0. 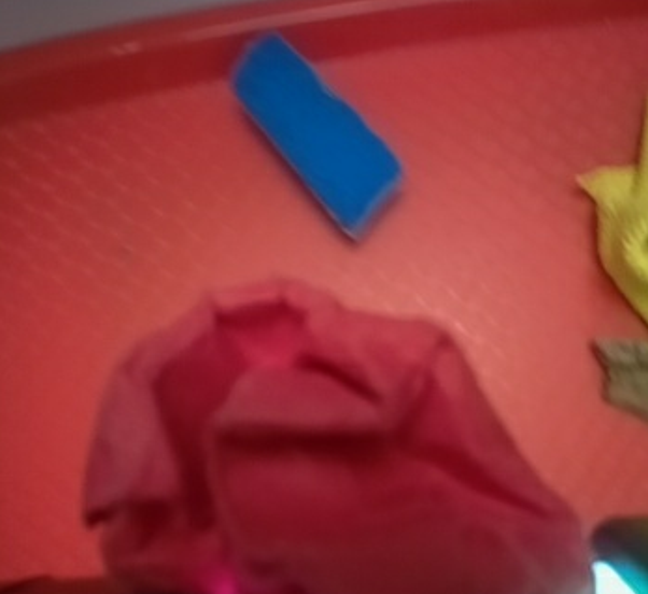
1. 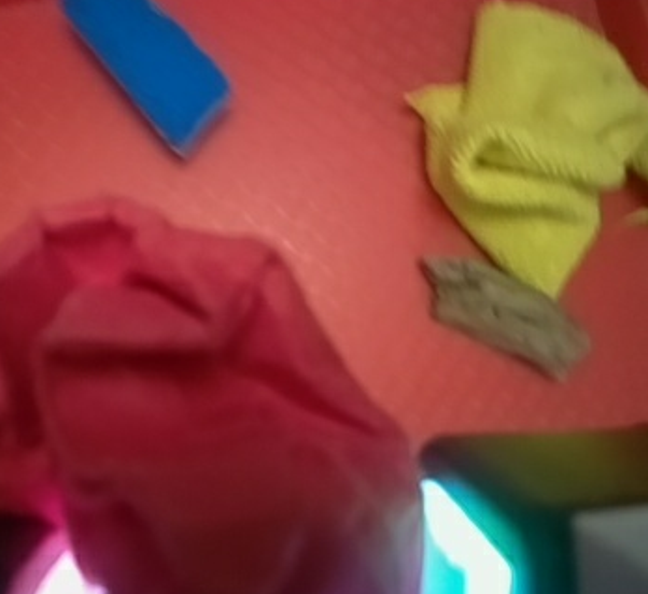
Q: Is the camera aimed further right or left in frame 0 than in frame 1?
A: Left.
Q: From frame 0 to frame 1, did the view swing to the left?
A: No.
